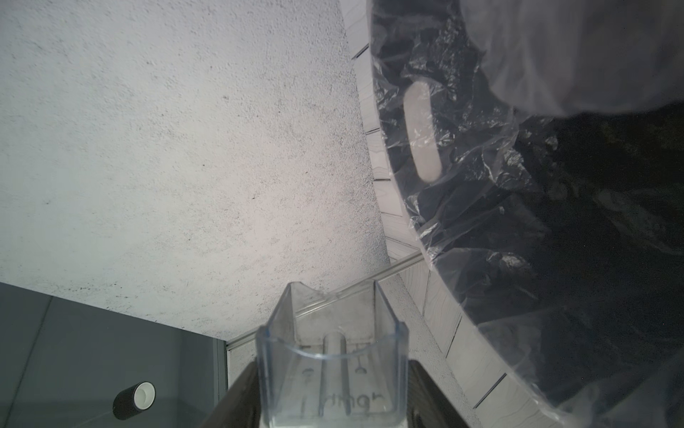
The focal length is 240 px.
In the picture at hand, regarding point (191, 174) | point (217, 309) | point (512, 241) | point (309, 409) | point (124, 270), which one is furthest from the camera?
point (217, 309)

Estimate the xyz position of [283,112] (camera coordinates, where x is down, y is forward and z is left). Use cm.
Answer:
(-15.8, 35.4, 8.1)

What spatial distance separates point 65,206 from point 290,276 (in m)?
0.470

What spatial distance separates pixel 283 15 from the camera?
0.901 ft

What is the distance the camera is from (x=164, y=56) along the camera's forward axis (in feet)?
0.870

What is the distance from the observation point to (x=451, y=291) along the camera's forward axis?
0.649 ft

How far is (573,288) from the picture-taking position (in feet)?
0.521

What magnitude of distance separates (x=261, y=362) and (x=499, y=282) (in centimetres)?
18.1

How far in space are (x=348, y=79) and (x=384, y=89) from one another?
0.675 feet

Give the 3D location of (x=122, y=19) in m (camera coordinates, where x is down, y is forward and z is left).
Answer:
(-0.192, 0.236, 0.212)

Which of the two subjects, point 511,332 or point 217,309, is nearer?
point 511,332

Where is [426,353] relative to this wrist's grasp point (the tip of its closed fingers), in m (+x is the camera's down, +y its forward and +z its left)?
(0.304, 0.627, -0.267)

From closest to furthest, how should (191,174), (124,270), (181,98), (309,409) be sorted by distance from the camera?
(309,409)
(181,98)
(191,174)
(124,270)

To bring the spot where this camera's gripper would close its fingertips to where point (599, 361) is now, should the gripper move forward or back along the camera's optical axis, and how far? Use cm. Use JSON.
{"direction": "forward", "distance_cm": 3.4}

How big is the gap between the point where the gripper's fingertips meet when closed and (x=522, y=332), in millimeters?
137

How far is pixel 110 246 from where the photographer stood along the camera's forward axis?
41.4cm

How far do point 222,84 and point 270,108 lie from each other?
0.065 meters

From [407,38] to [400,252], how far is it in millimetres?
712

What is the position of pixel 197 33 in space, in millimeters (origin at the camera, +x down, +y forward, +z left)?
(-198, 261, 153)

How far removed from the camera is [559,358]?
13.8 centimetres

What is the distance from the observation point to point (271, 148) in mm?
389

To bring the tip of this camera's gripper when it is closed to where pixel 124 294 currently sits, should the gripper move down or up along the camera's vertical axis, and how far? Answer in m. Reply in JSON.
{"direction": "down", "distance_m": 0.084}

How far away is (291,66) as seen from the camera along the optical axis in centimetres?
31.4

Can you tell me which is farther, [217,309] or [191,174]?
[217,309]

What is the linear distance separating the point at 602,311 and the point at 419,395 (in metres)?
0.152

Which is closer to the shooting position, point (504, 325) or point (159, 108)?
point (504, 325)

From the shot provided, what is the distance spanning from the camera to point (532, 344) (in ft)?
0.490
